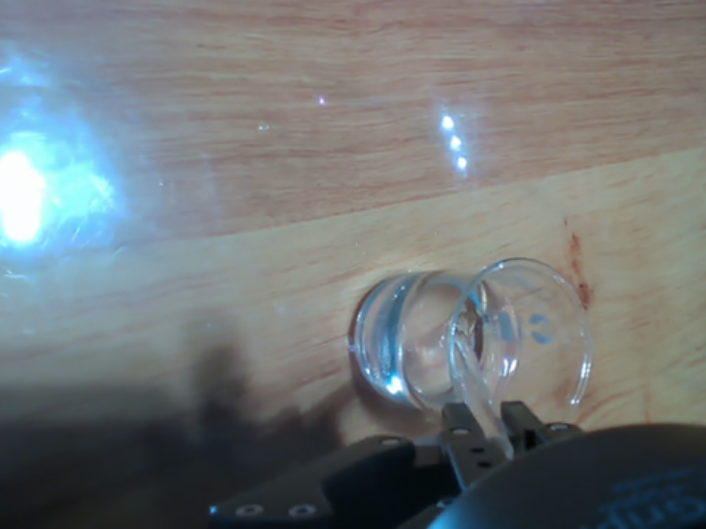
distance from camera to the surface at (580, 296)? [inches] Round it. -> ~17 in
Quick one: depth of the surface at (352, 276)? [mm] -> ~367 mm
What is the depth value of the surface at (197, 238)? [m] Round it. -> ~0.33 m
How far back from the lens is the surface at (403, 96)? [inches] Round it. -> ~15 in
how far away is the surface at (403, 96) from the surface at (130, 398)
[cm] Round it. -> ~22 cm
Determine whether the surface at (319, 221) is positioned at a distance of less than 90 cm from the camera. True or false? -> True
